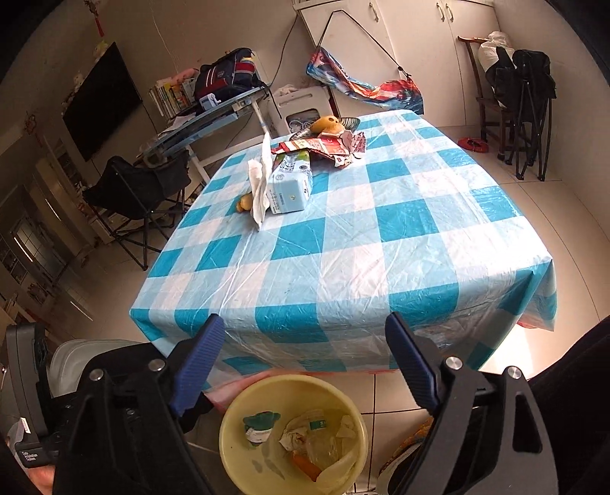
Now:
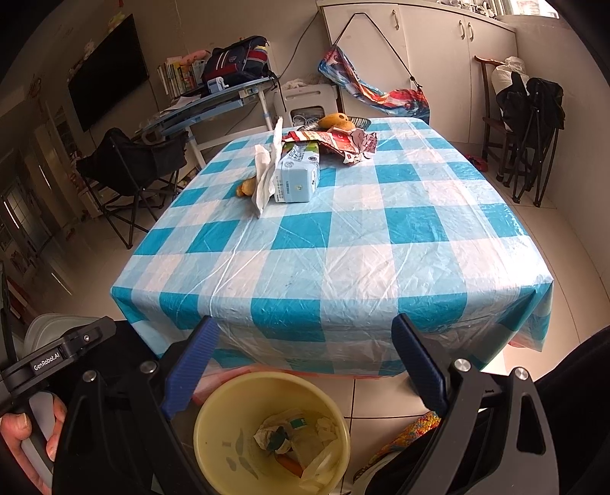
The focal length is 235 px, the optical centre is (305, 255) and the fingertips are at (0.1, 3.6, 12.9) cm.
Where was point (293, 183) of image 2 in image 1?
[286, 194]
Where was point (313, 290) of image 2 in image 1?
[309, 294]
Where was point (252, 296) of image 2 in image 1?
[256, 305]
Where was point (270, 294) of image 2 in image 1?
[271, 302]
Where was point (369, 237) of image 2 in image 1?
[361, 238]
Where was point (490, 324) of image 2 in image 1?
[492, 310]
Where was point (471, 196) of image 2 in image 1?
[462, 183]
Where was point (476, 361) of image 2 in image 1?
[483, 348]
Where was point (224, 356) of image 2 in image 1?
[241, 363]
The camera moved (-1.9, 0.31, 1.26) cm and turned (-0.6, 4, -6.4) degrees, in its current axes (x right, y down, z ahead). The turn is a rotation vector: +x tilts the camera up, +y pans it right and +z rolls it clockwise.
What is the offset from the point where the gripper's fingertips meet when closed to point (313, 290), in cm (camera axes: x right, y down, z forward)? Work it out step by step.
In image 1: (309, 294)
Lens distortion: small
Corrected for the turn = (309, 294) rotated by (0.6, -4, 6.4) degrees = (288, 291)
Shift in x = 288 - 313 = -25 px
Pixels from centre = 288 - 305 = -17 px
Depth = (focal length * move right - pixels from centre * move ahead) / shift = (235 * (-1.9) - (-17) * 1.26) / (-25) = (-446.5 - (-21.42)) / (-25) = -425.08 / (-25) = 17.0 cm
Right of the camera = (x - centre x) * depth / focal length = (313 - 305) * 17.0 / 235 = 0.6 cm
Down from the camera = (y - centre y) * depth / focal length = (290 - 255) * 17.0 / 235 = 2.5 cm
Offset = (right, down, depth) - fingertips = (0.6, 2.5, 17.0) - (0.1, 3.6, 12.9) = (0.5, -1.1, 4.1) cm
Is that point where the fingertips would close? no
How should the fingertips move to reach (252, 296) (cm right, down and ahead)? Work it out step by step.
In image 1: (256, 305)
Lens distortion: small
Corrected for the turn = (256, 305) rotated by (0.6, -4, 6.4) degrees = (233, 297)
Shift in x = 233 - 252 = -19 px
Pixels from centre = 233 - 305 = -72 px
Depth = (focal length * move right - pixels from centre * move ahead) / shift = (235 * (-1.9) - (-72) * 1.26) / (-19) = (-446.5 - (-90.72)) / (-19) = -355.78 / (-19) = 18.7 cm
Right of the camera ≈ -4.3 cm
Down from the camera ≈ 3.4 cm
Offset = (right, down, depth) - fingertips = (-4.3, 3.4, 18.7) - (0.1, 3.6, 12.9) = (-4.4, -0.2, 5.8) cm
Is that point where the fingertips would close? no
